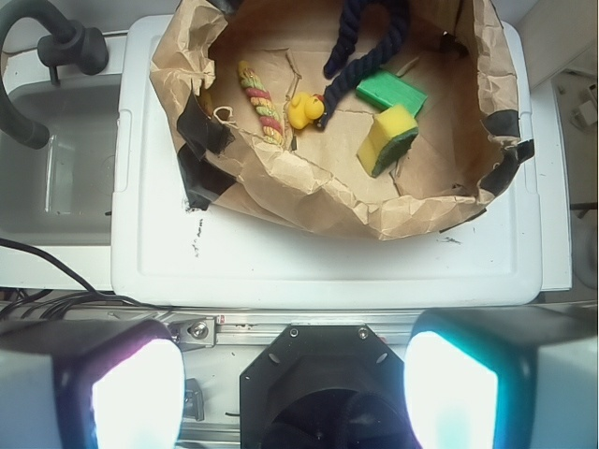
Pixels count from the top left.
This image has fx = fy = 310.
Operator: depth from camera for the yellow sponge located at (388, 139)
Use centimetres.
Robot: 24.4 centimetres
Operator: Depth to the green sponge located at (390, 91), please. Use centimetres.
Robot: 27.9 centimetres
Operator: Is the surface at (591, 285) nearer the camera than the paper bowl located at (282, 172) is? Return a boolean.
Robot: False
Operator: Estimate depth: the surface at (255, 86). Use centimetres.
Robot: 28.0 centimetres
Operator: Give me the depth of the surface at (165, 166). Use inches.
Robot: 11.2 inches
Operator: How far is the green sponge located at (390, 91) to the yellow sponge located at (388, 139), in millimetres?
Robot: 67 millimetres
